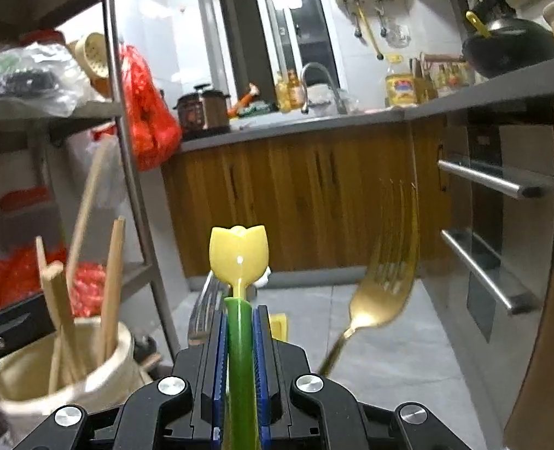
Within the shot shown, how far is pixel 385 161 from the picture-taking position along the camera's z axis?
1414 millimetres

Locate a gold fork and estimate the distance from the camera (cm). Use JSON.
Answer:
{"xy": [378, 292], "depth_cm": 13.2}

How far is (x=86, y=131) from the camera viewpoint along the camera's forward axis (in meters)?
0.818

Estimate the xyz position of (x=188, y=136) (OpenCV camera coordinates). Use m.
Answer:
(-0.434, -0.446, 1.610)

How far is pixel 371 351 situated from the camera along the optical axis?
1.076 meters

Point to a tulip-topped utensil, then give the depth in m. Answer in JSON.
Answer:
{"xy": [239, 254], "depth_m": 0.139}

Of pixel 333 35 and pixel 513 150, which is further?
pixel 333 35

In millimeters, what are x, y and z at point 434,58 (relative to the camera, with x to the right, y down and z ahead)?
(594, -613, 1037)

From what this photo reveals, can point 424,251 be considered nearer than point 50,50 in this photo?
No

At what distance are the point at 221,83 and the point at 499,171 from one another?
1835mm

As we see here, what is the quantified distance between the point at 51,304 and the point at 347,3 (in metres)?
2.166

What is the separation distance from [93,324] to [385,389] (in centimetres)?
94.4

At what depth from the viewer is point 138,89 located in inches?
49.74

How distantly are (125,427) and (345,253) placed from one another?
5.053 ft

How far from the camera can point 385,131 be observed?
1381mm

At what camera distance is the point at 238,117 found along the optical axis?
2.049 meters

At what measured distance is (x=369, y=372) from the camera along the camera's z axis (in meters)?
0.970

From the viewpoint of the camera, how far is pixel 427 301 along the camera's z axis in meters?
1.300

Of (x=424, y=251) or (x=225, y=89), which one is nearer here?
(x=424, y=251)
